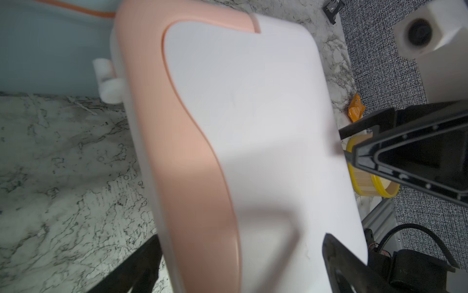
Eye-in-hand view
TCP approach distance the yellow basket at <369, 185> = 0.257 m.
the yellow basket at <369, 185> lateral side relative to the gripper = Right.
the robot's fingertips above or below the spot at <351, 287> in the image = Above.
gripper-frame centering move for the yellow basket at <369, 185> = 0.320 m right / 0.167 m down.
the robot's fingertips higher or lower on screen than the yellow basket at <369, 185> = Lower.
